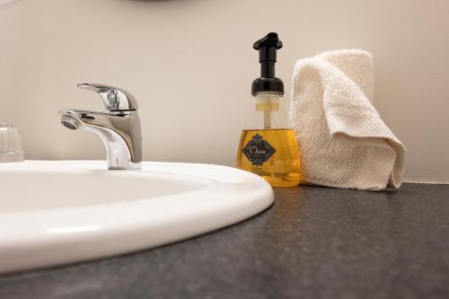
> Of the black pump nozzle and pixel x=184, y=238, which sits deeper in the scene?
The black pump nozzle is further.
> Of the soap dispenser bottle and the white towel at x=343, y=123, which sits deeper in the scene?
The soap dispenser bottle is further.
> the yellow liquid soap vs pixel x=227, y=119, which is further away
It would be pixel x=227, y=119.
> How far do you reckon the black pump nozzle at x=268, y=65 is from the white towel at x=343, y=123 (centimeters)?
~12.9 cm
> How far away from the viewer does the faucet spout sit (centimeters)?
The faucet spout sits about 58.0 cm away.
> What's the camera's distance to pixel x=124, y=192 (centimeters)?
Its depth is about 54.4 cm.
> What depth does the camera see the faucet handle at (centimeters)?
57.5 cm, roughly.
